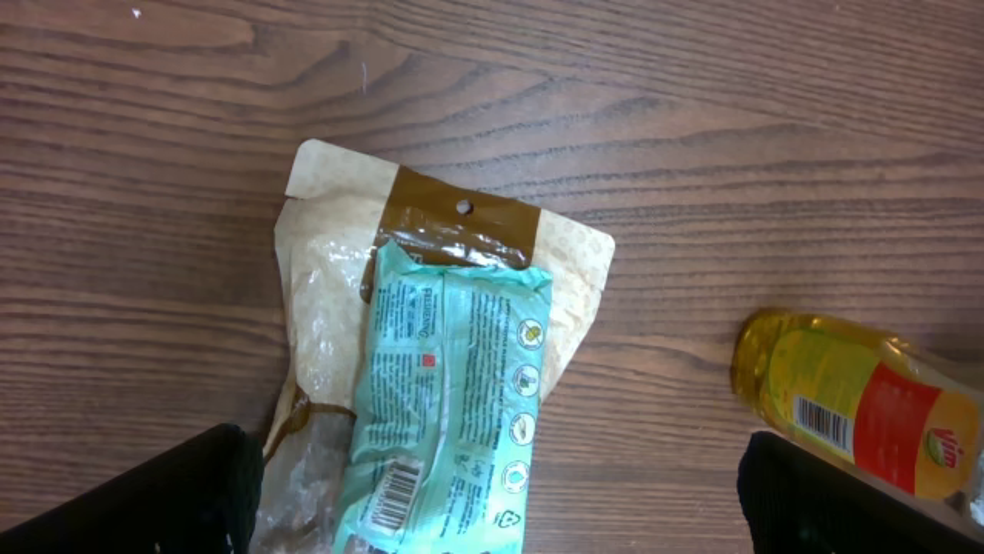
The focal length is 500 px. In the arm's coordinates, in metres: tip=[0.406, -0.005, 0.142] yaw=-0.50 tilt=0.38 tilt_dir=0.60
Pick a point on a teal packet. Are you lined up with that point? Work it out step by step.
Teal packet: at (446, 399)
Going straight down, the gripper lands at: (443, 330)
Error right in the picture ≈ 0.000 m
Error up in the picture ≈ -0.027 m
Picture right, in the arm's axes = (cos(yaw), sin(yaw)) = (cos(-0.50), sin(-0.50)) = (0.878, -0.479)
Picture up, in the arm's axes = (-sin(yaw), cos(yaw)) = (0.479, 0.878)
Move = error right × picture right + error up × picture up = 0.000 × (0.878, -0.479) + (-0.027) × (0.479, 0.878) = (-0.013, -0.024) m
Goal = tip + move = (0.406, -0.005) + (-0.013, -0.024) = (0.393, -0.029) m
Distance to move = √((-0.013)² + (-0.024)²) = 0.027 m
Lined up (within 0.02 m)? 0.027 ≥ 0.02, so no
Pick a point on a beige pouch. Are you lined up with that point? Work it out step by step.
Beige pouch: at (323, 277)
Going straight down, the gripper lands at: (443, 330)
Error right in the picture ≈ -0.049 m
Error up in the picture ≈ 0.020 m
Picture right, in the arm's axes = (cos(yaw), sin(yaw)) = (cos(-0.50), sin(-0.50)) = (0.878, -0.479)
Picture up, in the arm's axes = (-sin(yaw), cos(yaw)) = (0.479, 0.878)
Move = error right × picture right + error up × picture up = -0.049 × (0.878, -0.479) + 0.020 × (0.479, 0.878) = (-0.033, 0.041) m
Goal = tip + move = (0.406, -0.005) + (-0.033, 0.041) = (0.373, 0.036) m
Distance to move = √((-0.033)² + 0.041²) = 0.053 m
Lined up (within 0.02 m)? 0.053 ≥ 0.02, so no
